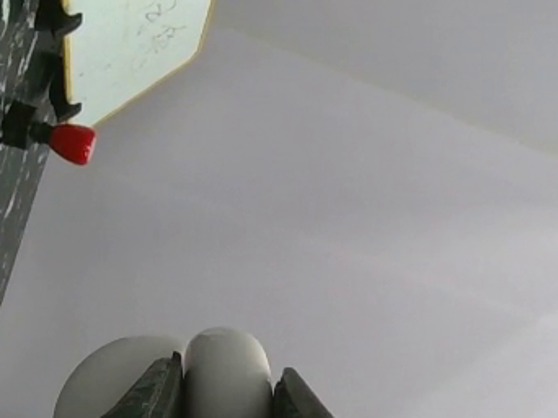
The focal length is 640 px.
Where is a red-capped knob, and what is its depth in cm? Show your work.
Pixel: (70, 141)
Opposite edges: (49, 134), (91, 148)
Size in pixels = sqrt((91 - 49)^2 + (148 - 134)^2) = 44 px
Real size ≈ 4.0 cm
Depth = focal length * real size / size in pixels = 640 * 4.0 / 44 = 58.2 cm
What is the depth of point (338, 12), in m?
0.745
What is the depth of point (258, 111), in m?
0.864
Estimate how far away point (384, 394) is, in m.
0.867
